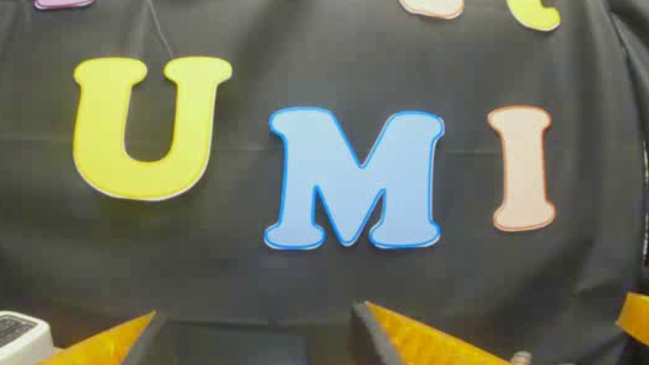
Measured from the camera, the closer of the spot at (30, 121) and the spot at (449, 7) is the spot at (30, 121).
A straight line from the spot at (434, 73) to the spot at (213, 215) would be fifty-eight centimetres long.
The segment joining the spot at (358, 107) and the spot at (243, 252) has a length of forty centimetres.
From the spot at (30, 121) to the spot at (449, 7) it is one hundred centimetres.
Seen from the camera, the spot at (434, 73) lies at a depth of eighty-one centimetres.
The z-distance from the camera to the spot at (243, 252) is seventy-four centimetres.
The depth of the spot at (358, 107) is seventy-eight centimetres.
